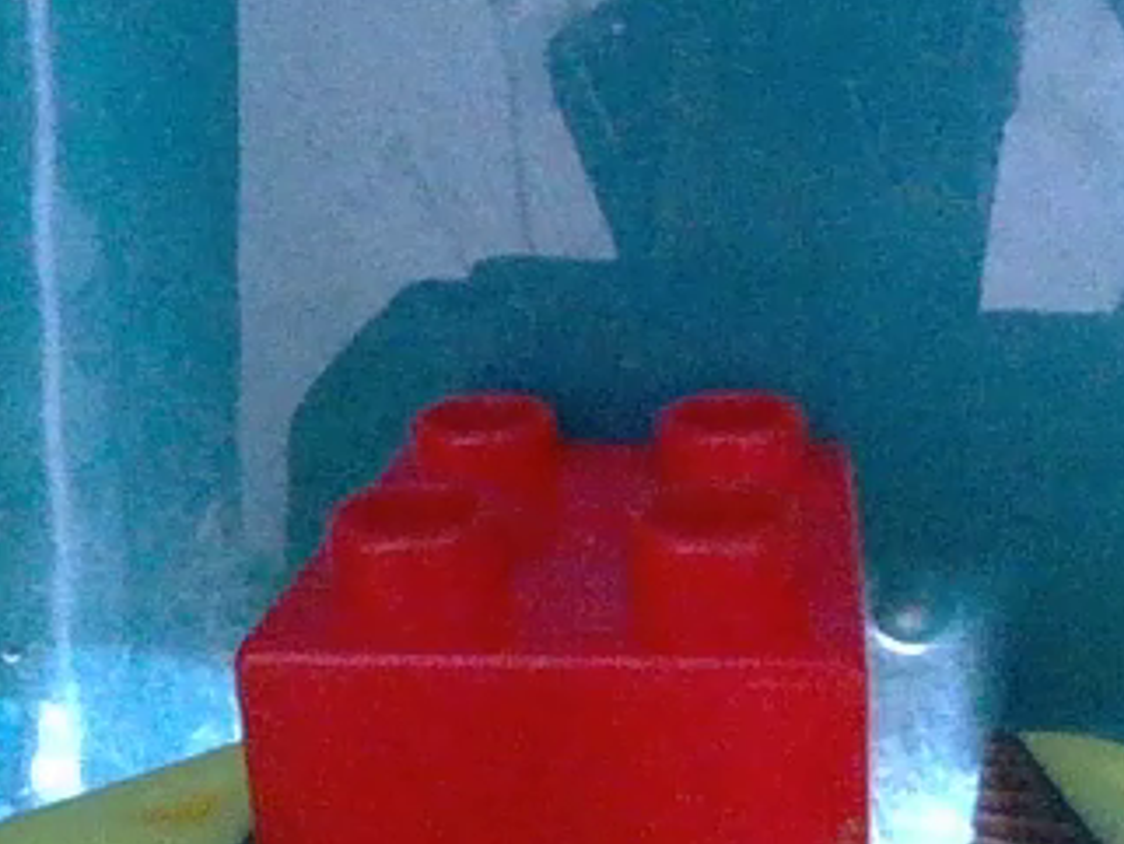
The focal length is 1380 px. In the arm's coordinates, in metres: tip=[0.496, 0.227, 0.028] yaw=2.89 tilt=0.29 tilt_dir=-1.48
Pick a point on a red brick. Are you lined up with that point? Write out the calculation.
Red brick: at (562, 786)
Where the gripper would land: (666, 799)
Gap right in the image ≈ -0.004 m
Gap up in the image ≈ 0.015 m
Image right, in the arm's axes = (cos(yaw), sin(yaw)) = (cos(2.89), sin(2.89)) = (-0.969, 0.249)
Image up, in the arm's axes = (-sin(yaw), cos(yaw)) = (-0.249, -0.969)
Move = gap right * image right + gap up * image up = -0.004 * (-0.969, 0.249) + 0.015 * (-0.249, -0.969) = (0.000, -0.016) m
New position = tip + move = (0.496, 0.227) + (0.000, -0.016) = (0.496, 0.211) m
Length of the move = sqrt(0.000^2 + (-0.016)^2) = 0.016 m
Lined up (within 0.02 m)? 0.016 < 0.02, so yes
